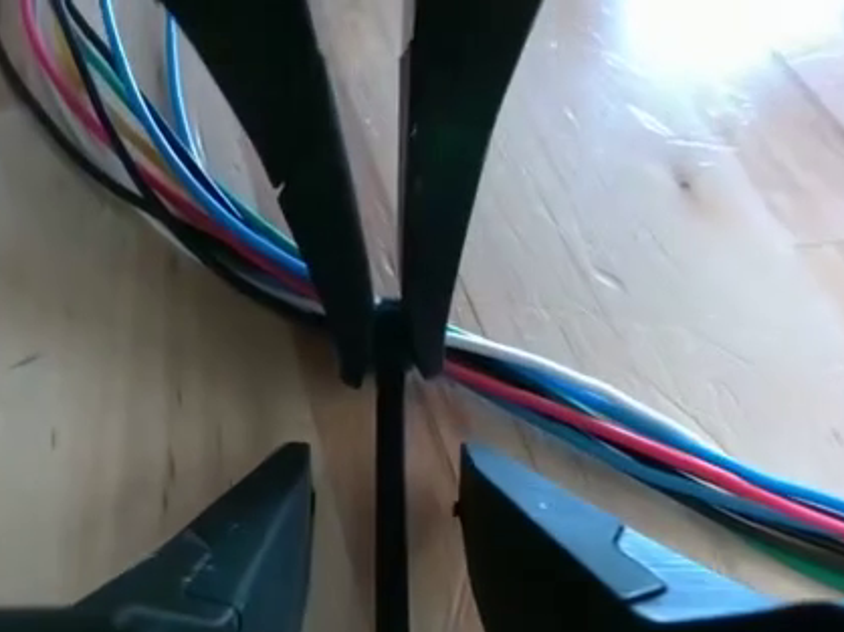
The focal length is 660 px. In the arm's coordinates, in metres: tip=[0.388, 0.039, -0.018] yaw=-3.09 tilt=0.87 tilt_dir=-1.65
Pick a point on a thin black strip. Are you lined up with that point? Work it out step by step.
Thin black strip: pixel (388, 528)
Going straight down, the gripper lands at: (386, 487)
Offset right in the image: about 0.000 m
Offset up in the image: about -0.007 m
Image right, in the arm's axes = (cos(yaw), sin(yaw)) = (cos(-3.09), sin(-3.09)) = (-0.999, -0.052)
Image up, in the arm's axes = (-sin(yaw), cos(yaw)) = (0.052, -0.999)
Move = offset right * image right + offset up * image up = 0.000 * (-0.999, -0.052) + (-0.007) * (0.052, -0.999) = (0.000, 0.007) m
Target = tip + move = (0.388, 0.039) + (0.000, 0.007) = (0.388, 0.046) m
Length of the move = sqrt(0.000^2 + 0.007^2) = 0.007 m
Lined up (within 0.02 m)? 0.007 < 0.02, so yes
